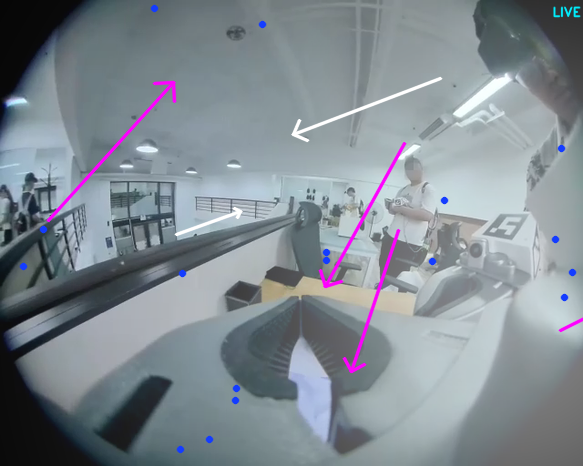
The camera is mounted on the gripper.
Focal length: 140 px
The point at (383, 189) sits 4.55 m from the camera.
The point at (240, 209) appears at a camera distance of 5.93 m.
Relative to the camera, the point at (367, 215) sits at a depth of 4.52 m.
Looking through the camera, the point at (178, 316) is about 0.23 m away.
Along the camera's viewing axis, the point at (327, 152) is 4.70 m out.
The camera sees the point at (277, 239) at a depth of 0.77 m.
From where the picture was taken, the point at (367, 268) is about 1.36 m away.
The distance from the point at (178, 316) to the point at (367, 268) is 1.54 m.
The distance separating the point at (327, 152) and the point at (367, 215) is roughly 2.75 m.
